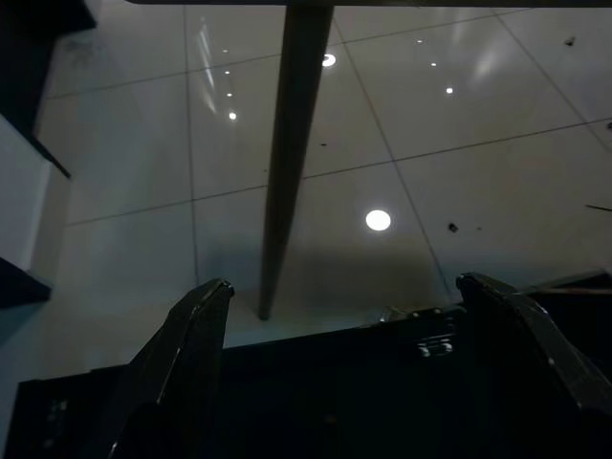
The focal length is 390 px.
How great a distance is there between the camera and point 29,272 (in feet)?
2.829

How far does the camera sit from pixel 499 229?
0.962m

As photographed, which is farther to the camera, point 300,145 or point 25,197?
point 25,197

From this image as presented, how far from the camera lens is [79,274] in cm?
92.4

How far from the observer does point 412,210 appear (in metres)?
0.991

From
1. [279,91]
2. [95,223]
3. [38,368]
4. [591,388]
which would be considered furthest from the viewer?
[95,223]

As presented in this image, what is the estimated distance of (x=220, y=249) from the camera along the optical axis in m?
0.945

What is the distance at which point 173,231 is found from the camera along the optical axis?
38.27 inches

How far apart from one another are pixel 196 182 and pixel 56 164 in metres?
0.355

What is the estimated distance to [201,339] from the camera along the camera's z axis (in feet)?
0.289

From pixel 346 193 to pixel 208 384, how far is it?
3.108ft

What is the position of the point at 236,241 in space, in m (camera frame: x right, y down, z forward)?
(-0.178, 0.026, 0.954)

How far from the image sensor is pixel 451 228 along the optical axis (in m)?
0.970

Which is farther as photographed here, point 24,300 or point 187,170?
point 187,170

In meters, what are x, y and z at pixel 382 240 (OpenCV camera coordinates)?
(0.175, 0.024, 0.956)

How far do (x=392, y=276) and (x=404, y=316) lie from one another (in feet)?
0.452

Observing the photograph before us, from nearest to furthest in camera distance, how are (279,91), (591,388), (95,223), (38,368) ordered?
(591,388) → (279,91) → (38,368) → (95,223)

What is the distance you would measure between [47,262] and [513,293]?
3.470 ft

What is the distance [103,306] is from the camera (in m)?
0.887

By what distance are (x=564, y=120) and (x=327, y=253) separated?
2.625 ft

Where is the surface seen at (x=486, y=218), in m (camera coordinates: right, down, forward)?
(0.439, -0.031, 0.977)

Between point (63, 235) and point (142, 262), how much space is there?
0.754ft

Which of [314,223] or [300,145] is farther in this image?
[314,223]
